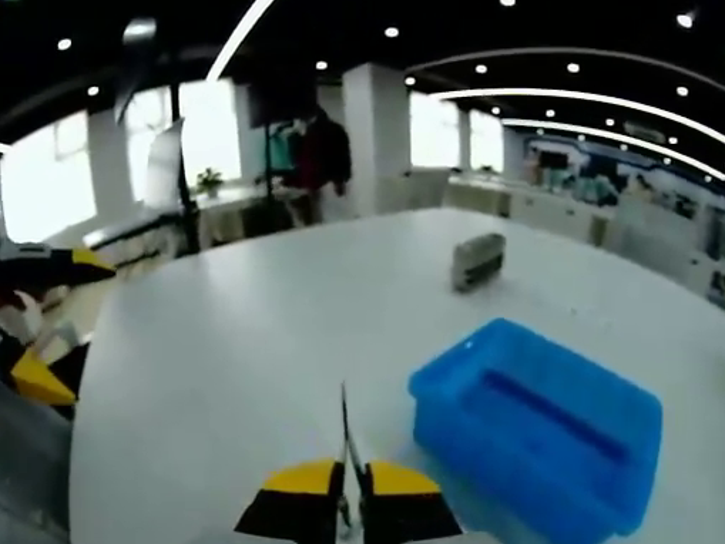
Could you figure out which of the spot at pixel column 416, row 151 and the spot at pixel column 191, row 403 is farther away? spot at pixel column 416, row 151
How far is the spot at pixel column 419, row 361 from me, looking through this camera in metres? 0.28
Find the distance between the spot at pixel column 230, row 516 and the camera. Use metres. 0.13
